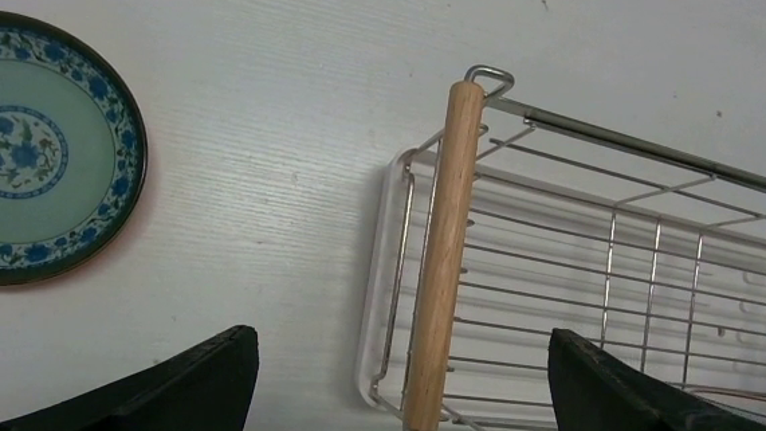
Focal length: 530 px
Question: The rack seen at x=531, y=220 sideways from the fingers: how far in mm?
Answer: right 94

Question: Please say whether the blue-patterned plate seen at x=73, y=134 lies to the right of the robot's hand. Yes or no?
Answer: No.

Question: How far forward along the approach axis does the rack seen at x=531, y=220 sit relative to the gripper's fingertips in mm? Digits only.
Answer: 225

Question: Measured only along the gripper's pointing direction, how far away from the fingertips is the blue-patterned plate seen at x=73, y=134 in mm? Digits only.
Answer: 181

